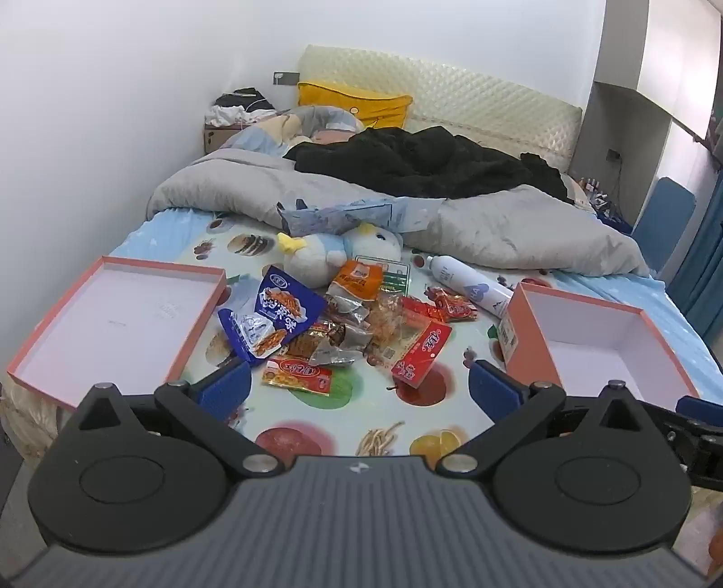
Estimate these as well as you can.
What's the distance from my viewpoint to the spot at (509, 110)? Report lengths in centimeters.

173.9 cm

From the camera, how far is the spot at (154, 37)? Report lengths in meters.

0.949 m

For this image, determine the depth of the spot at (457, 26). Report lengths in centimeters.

154.6 cm

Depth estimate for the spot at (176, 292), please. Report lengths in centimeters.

55.2 cm

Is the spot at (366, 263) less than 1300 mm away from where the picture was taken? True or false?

true

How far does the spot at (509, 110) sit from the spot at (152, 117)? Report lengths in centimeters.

196.1 cm

